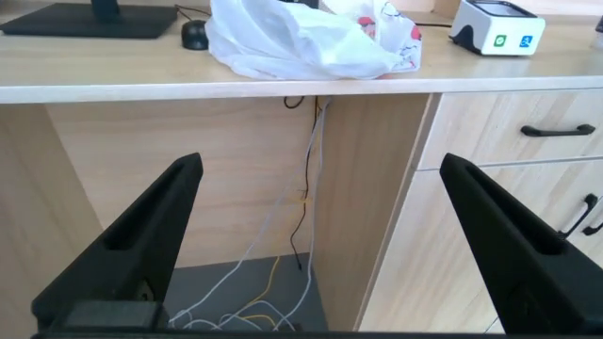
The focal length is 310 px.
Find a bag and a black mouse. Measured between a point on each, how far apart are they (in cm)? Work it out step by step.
Bag: pixel (279, 40), depth ≈ 31.5 cm
Black mouse: pixel (195, 41), depth ≈ 43.7 cm
Gap across the image ≈ 14.0 cm
Depth gap = 43.7 − 31.5 = 12.2 cm
Total distance = √(gap across the image² + depth gap²) = √(14.0² + 12.2²) = 18.6 cm
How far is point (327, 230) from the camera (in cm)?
97.3
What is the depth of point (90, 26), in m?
0.476
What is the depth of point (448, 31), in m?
0.587
